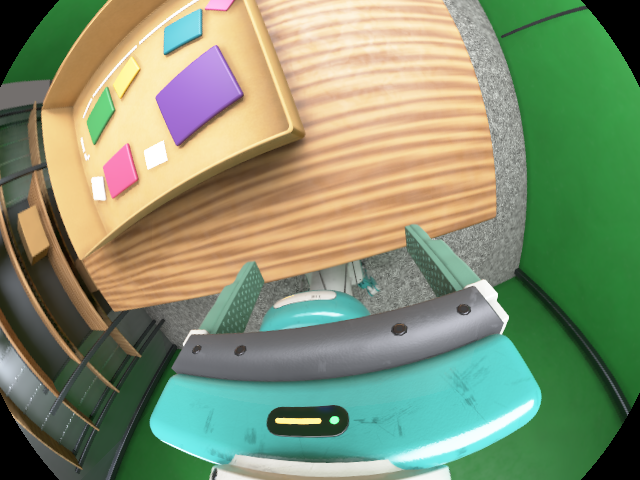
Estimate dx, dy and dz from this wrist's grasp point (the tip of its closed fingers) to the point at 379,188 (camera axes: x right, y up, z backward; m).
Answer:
(0.132, 0.133, -0.327)

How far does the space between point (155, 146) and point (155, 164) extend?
0.05 meters

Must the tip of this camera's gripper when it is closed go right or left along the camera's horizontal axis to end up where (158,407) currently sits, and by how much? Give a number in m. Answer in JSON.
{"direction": "left", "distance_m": 0.059}

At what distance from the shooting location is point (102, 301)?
1.16 metres

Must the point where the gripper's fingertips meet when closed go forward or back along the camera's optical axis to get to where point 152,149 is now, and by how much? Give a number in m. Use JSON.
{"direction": "forward", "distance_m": 0.278}

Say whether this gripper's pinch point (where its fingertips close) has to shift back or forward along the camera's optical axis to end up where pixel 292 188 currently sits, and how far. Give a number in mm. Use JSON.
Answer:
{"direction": "forward", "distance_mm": 335}

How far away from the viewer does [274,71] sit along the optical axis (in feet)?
0.79

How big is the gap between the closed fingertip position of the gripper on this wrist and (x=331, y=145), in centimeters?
36.6

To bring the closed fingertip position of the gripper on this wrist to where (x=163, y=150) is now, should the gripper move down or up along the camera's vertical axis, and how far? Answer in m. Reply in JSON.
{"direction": "up", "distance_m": 0.254}

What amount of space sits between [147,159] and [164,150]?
7.7cm

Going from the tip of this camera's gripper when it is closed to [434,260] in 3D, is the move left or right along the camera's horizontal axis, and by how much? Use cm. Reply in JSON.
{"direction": "right", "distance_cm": 5.0}

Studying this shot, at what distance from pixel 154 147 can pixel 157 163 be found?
48 millimetres

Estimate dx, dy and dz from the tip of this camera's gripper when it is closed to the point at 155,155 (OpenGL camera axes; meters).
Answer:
(-0.465, 0.247, -0.286)

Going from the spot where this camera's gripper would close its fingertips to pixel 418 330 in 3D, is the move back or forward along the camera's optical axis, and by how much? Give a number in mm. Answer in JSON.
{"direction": "back", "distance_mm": 101}

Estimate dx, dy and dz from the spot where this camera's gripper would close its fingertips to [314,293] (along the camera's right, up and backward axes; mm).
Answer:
(-22, -135, -421)

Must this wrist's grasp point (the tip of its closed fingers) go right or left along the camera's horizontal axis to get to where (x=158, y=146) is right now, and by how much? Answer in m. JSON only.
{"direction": "left", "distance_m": 0.449}

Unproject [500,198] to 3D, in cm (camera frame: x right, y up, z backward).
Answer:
(131.3, 30.2, -114.4)

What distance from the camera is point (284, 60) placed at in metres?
0.36

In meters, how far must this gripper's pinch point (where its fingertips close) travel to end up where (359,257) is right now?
0.42

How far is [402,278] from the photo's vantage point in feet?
4.72
